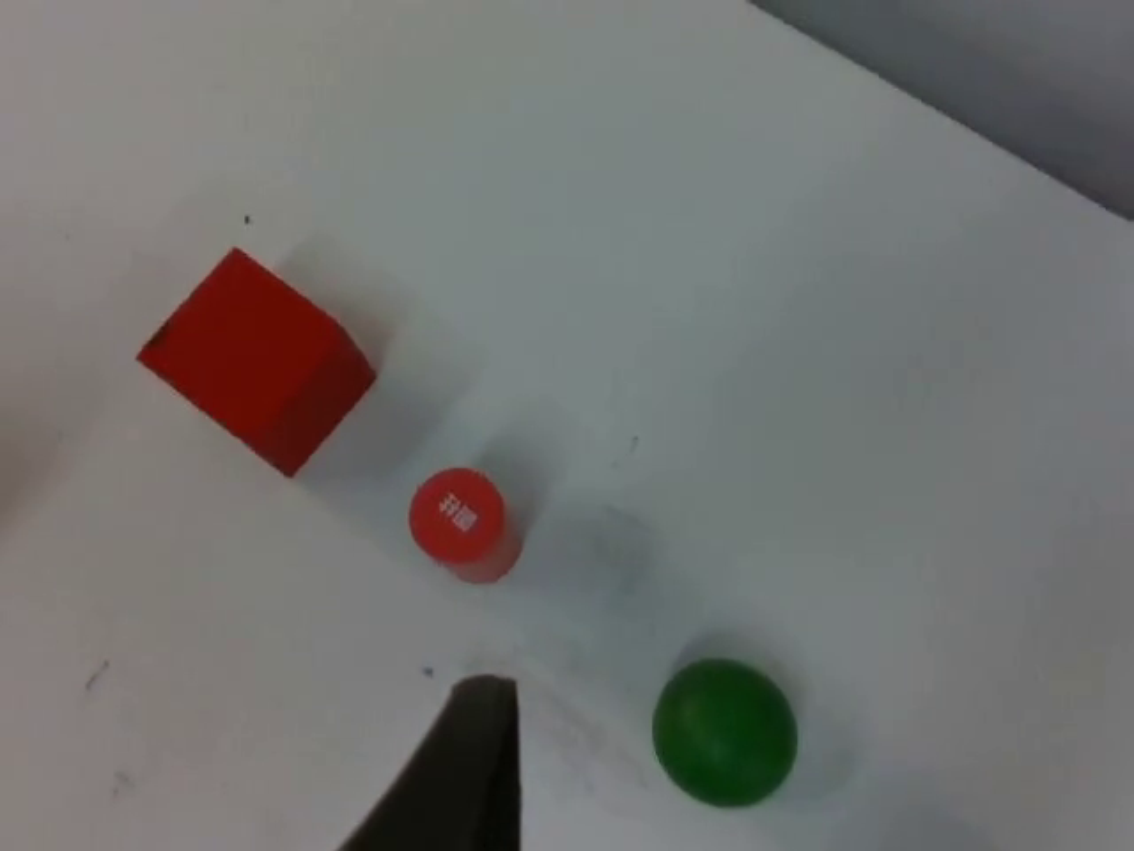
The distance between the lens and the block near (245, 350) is 0.34 m.
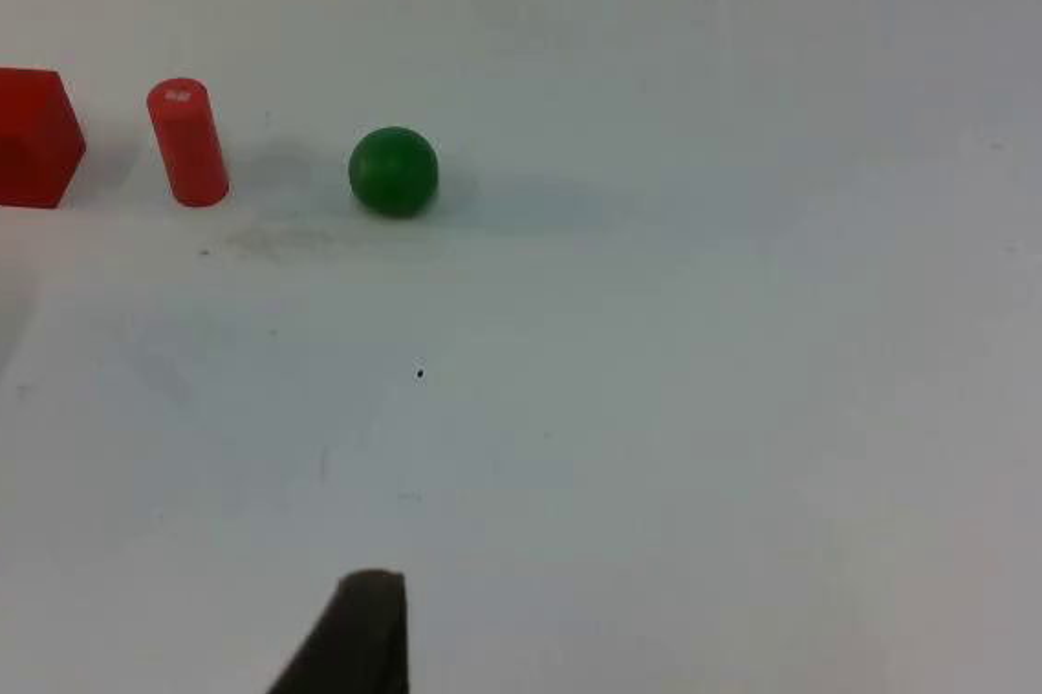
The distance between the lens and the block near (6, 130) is 0.53 m.
